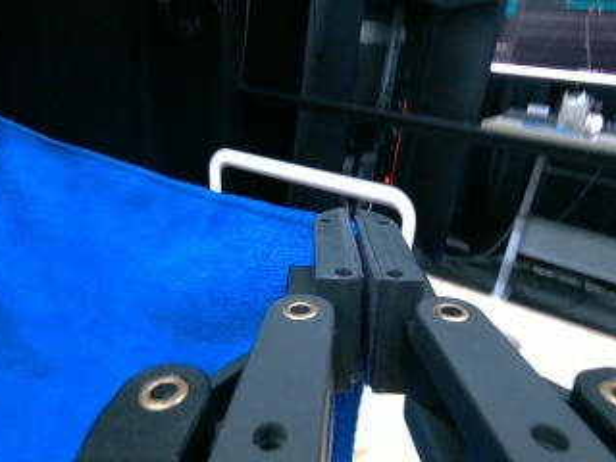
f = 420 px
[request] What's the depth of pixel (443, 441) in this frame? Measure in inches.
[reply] 2.5 in
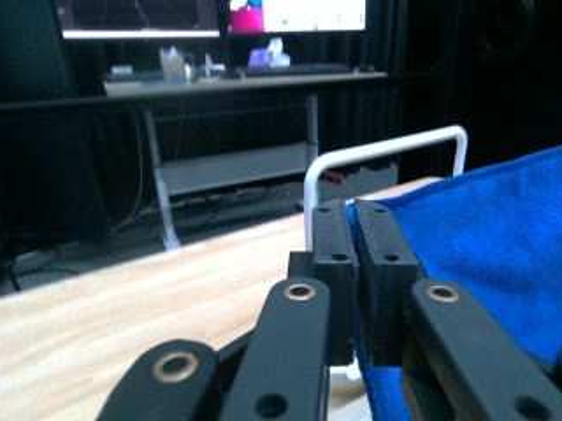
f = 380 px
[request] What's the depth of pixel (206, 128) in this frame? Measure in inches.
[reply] 80.8 in
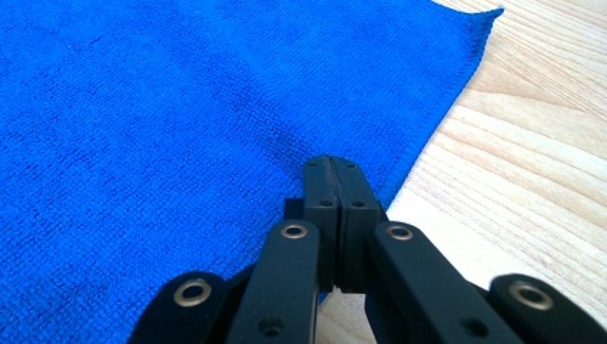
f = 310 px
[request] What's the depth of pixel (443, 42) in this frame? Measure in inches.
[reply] 6.0 in
